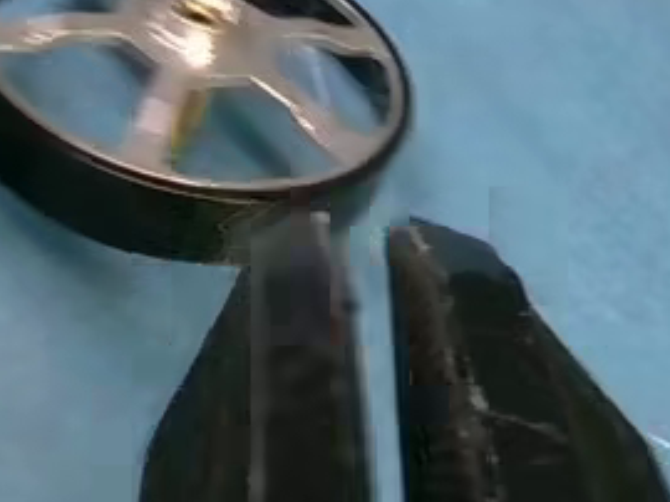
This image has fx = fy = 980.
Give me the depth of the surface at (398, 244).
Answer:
Around 9.4 cm.
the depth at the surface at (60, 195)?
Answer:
The camera is 15.1 cm from the surface at (60, 195).
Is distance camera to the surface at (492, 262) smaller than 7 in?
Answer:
yes
